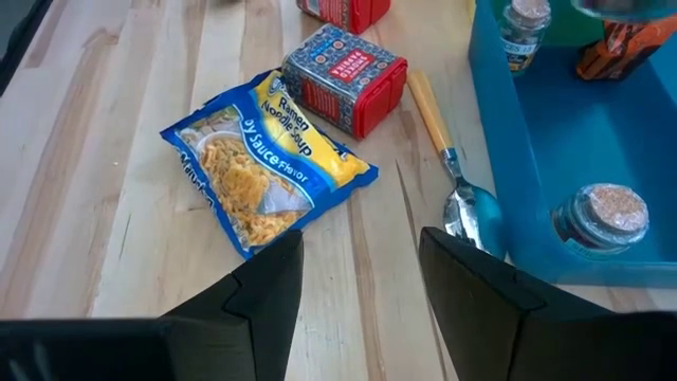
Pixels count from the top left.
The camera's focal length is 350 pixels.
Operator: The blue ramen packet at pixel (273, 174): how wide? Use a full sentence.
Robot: The blue ramen packet at pixel (273, 174) is roughly 9.4 centimeters across.
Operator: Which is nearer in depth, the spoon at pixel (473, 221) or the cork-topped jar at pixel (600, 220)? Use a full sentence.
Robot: The spoon at pixel (473, 221) and the cork-topped jar at pixel (600, 220) differ in depth, and the closer of them is the cork-topped jar.
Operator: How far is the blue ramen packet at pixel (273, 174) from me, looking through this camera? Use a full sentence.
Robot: The blue ramen packet at pixel (273, 174) sits 23.6 centimeters from the camera.
